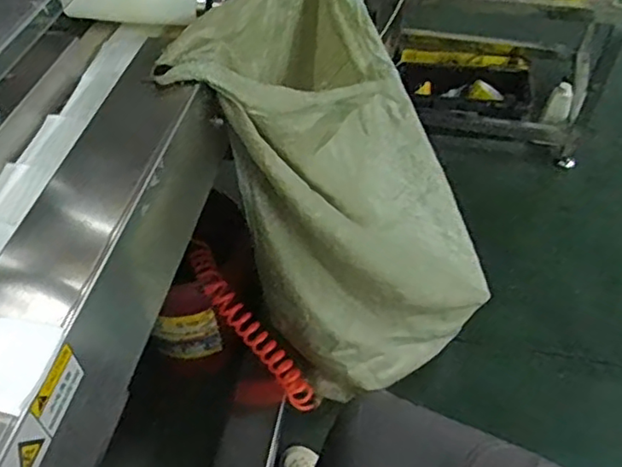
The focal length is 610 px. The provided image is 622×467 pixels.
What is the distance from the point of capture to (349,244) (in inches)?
38.09

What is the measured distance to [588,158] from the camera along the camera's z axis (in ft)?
6.065

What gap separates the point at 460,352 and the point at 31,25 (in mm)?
1326

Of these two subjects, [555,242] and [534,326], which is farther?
[555,242]

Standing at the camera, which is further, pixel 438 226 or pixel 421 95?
pixel 421 95

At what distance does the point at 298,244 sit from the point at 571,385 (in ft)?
2.689

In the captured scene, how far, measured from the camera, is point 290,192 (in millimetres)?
856

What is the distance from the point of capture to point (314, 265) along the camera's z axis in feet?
3.375

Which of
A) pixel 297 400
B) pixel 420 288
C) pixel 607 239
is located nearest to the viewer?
pixel 420 288

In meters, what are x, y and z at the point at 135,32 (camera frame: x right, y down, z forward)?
(-0.248, -0.283, 0.837)

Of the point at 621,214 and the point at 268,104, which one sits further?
the point at 621,214

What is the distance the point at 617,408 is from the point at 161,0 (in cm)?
126.8

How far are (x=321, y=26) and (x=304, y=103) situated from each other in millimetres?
357

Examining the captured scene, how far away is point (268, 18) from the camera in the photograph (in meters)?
0.974

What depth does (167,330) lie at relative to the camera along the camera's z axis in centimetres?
126.7

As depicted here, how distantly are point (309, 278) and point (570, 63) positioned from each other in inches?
51.26

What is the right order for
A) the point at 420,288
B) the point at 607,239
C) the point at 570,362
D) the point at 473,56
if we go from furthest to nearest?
1. the point at 473,56
2. the point at 607,239
3. the point at 570,362
4. the point at 420,288

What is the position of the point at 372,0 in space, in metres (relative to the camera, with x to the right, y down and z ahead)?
(0.158, -0.627, 1.696)

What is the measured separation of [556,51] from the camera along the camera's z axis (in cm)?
195.1

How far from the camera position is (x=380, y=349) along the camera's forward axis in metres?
1.236

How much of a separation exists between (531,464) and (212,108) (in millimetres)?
531

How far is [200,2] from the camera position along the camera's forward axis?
790mm

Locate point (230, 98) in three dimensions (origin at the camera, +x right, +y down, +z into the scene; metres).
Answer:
(-0.096, -0.159, 0.716)
